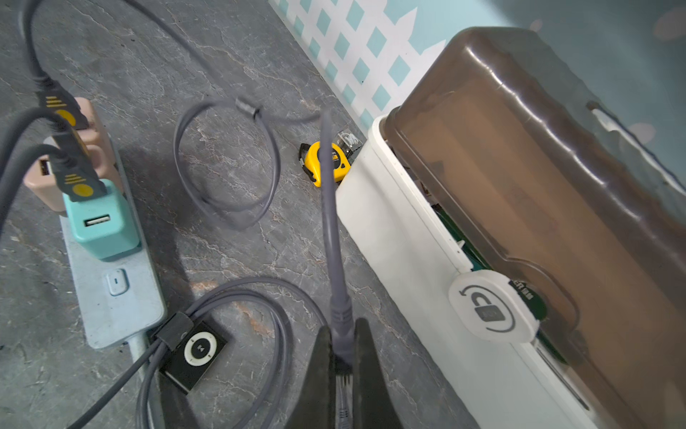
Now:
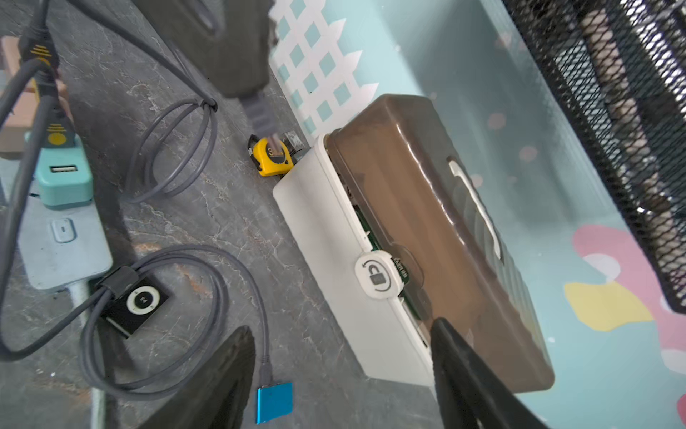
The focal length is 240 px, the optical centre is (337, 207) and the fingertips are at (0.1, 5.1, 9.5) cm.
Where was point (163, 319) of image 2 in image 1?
[224, 367]
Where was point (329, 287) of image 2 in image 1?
[414, 313]
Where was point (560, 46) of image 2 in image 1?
out of view
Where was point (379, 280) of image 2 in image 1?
[492, 315]
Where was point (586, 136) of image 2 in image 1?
out of view
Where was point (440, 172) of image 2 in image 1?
[588, 128]
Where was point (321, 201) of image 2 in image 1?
[389, 207]
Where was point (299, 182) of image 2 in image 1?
[359, 187]
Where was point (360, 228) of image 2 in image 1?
[449, 237]
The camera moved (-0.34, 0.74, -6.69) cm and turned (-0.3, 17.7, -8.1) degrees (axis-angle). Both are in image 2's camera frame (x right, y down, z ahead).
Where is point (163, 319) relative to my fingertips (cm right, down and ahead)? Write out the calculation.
In image 1: (224, 367)
Lens distortion: small
Corrected for the turn = (224, 367) rotated by (0.3, -17.7, 8.1) degrees = (85, 378)
Disparity in x = 85 − 163 = -78 px
Pixels from centre = 85 − 337 = -252 px
Depth = (focal length × move right − pixels from centre × move ahead) ÷ disparity = (240 × (-0.34) − (-252) × (-6.69)) ÷ (-78) = (-81.6 − 1685.88) ÷ (-78) = -1767.48 ÷ (-78) = 22.7 cm
Right of the camera ≈ -16.5 cm
Down from the camera ≈ 9.8 cm
From the fingertips = (right, down, depth) − fingertips = (-16.5, 9.8, 22.7) − (0.1, 5.1, 9.5) = (-16.6, 4.7, 13.2) cm
Between the fingers? no
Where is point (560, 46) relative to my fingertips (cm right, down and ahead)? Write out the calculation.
In image 1: out of view, so can't triangulate
Estimated depth ≈ 16.8 cm
Right of the camera ≈ 15.6 cm
Down from the camera ≈ -10.5 cm
From the fingertips = (right, down, depth) − fingertips = (15.6, -10.5, 16.8) − (0.1, 5.1, 9.5) = (15.5, -15.6, 7.3) cm
Between the fingers? no
